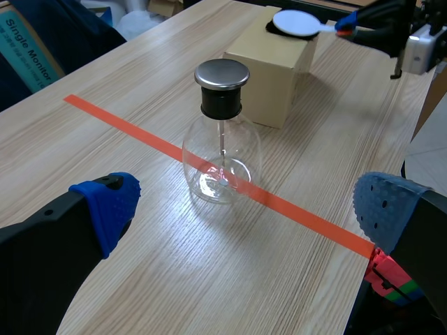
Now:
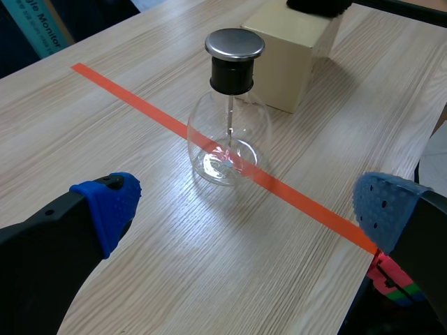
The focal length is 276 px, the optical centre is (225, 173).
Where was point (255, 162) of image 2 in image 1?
[249, 179]
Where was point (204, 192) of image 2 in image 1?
[203, 212]
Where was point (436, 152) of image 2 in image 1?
[421, 151]
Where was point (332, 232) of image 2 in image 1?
[327, 240]
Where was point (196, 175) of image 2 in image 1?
[194, 196]
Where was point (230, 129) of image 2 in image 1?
[223, 150]
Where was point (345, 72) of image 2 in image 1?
[326, 85]
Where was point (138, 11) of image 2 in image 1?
[125, 40]
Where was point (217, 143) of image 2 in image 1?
[211, 163]
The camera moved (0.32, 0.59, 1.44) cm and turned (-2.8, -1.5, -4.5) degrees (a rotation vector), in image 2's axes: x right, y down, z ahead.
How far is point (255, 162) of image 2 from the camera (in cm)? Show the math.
Match in image 1: (249, 179)
Lens distortion: small
With the camera's turn undone = (249, 179) rotated by (2.8, 1.5, 4.5) degrees = (256, 168)
Disparity in y = 168 - 162 = 6 px, too small to triangulate
Depth by eye ~ 30.9 cm
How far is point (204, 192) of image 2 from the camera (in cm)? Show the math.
Match in image 1: (203, 212)
Lens distortion: small
With the camera's turn undone = (203, 212) rotated by (2.8, 1.5, 4.5) degrees = (208, 197)
Disparity in y = 197 - 192 = 5 px, too small to triangulate
Depth by eye ~ 31.7 cm
